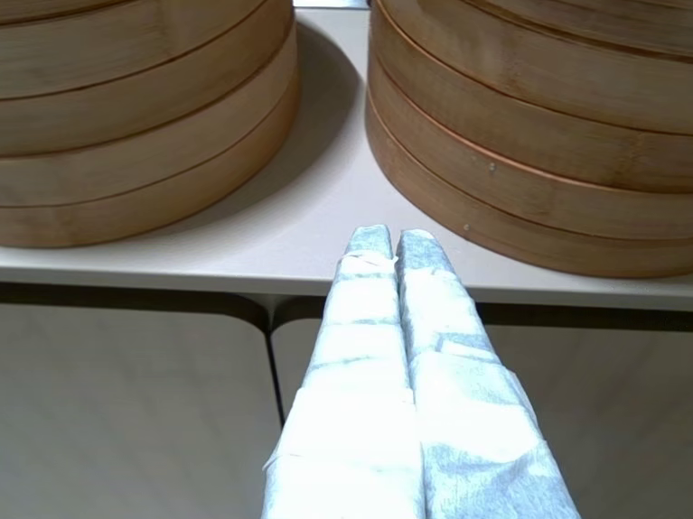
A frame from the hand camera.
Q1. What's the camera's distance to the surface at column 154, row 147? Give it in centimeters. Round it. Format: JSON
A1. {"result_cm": 28}

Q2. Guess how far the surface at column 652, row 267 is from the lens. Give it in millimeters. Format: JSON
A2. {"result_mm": 304}

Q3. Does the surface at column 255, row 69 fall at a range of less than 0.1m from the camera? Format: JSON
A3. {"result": false}

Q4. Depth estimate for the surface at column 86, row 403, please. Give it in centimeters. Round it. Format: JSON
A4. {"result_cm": 42}

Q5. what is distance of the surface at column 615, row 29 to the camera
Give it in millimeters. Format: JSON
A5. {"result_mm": 210}

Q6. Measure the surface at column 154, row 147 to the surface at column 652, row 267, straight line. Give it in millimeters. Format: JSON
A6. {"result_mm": 259}

